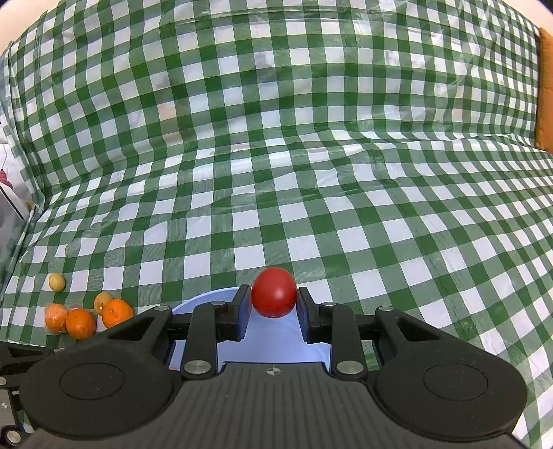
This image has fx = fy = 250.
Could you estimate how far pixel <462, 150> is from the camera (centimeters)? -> Roughly 40.1 cm.
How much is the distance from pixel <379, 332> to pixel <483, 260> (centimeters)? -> Around 28.8 cm, point to point.
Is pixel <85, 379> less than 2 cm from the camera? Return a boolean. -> False
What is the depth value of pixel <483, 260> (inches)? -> The depth is 9.8 in.
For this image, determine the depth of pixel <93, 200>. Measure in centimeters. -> The camera is 38.1 cm from pixel <93, 200>.
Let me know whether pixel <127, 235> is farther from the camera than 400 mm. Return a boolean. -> False
